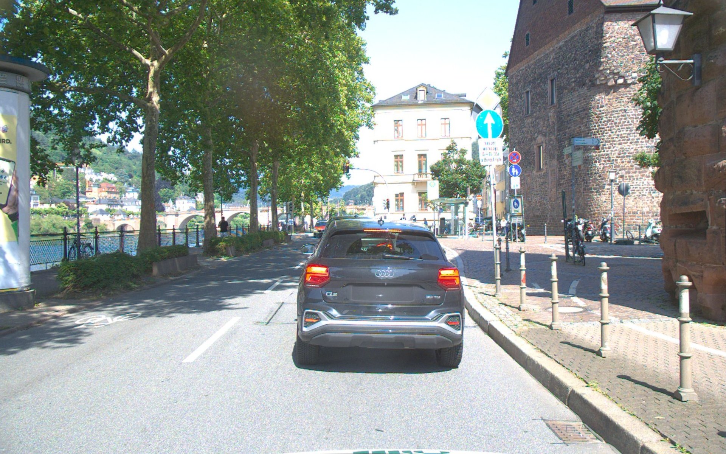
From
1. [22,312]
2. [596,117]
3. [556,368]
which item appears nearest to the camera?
[556,368]

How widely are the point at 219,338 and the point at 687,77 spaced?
6933 mm

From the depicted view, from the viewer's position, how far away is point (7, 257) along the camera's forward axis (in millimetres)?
10832

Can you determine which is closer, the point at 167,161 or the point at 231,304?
the point at 231,304

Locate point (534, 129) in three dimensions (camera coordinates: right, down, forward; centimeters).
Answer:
(1373, -745, 5077)

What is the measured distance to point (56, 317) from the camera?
1071 centimetres

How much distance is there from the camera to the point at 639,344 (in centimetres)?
644

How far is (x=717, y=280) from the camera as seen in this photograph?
7584 mm

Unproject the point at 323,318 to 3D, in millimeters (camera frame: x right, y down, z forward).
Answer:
(-450, 890, 6014)

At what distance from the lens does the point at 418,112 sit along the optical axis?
2751 inches

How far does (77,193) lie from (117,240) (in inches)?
190

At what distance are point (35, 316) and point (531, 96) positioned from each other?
46749 millimetres

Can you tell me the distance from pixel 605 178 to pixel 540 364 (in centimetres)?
3742

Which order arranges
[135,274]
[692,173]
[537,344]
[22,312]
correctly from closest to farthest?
1. [537,344]
2. [692,173]
3. [22,312]
4. [135,274]

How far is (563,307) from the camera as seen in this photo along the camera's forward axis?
9144 mm

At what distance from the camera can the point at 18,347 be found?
320 inches

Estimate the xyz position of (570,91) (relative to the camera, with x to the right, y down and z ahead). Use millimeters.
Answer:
(14648, -9143, 44491)

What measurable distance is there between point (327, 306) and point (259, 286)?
27.2ft

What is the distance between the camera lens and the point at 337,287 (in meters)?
6.04

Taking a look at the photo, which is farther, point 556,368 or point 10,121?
point 10,121

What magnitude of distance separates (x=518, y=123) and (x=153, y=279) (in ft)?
142

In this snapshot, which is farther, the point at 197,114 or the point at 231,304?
the point at 197,114

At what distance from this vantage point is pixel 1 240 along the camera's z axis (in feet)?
35.3
